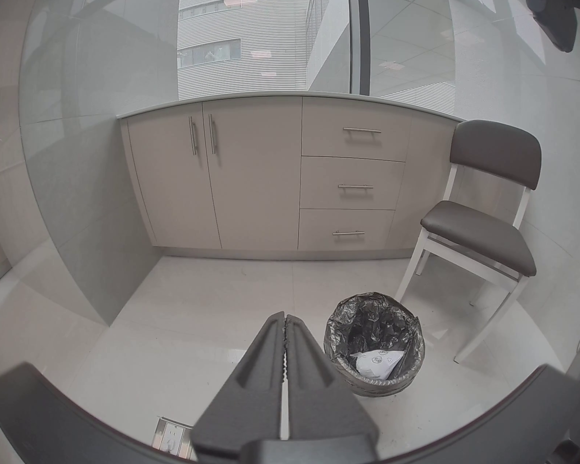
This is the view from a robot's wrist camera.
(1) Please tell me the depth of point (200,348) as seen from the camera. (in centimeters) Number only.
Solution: 56.6
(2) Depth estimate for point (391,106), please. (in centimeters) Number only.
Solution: 57.8
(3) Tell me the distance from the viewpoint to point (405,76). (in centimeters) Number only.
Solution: 84.7
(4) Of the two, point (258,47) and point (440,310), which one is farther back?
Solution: point (258,47)
